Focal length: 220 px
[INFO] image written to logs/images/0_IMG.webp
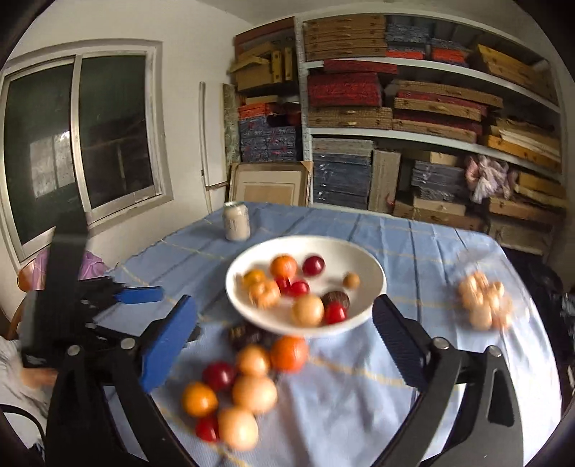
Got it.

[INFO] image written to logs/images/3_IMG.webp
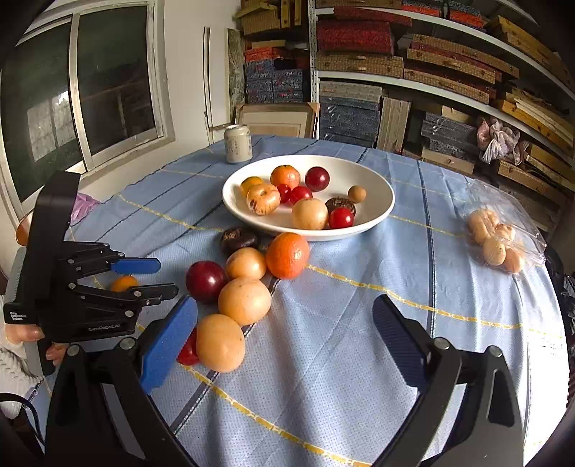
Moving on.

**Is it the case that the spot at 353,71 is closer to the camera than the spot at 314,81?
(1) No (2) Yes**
(2)

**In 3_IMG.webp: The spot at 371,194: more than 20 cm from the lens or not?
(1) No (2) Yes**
(2)

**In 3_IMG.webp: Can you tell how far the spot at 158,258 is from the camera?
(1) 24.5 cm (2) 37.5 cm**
(1)

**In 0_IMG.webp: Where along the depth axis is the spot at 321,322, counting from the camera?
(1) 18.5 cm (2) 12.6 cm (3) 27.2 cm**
(3)

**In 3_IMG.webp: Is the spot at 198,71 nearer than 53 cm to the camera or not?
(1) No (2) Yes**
(1)

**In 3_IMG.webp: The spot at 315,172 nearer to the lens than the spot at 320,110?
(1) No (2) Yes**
(2)

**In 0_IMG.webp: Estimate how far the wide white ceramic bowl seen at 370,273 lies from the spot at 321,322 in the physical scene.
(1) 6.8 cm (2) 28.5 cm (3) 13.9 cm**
(3)

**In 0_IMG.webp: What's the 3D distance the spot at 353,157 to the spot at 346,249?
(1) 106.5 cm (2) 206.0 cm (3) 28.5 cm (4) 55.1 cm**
(1)

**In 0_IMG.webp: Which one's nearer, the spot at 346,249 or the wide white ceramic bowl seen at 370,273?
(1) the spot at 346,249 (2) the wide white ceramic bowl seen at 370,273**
(2)

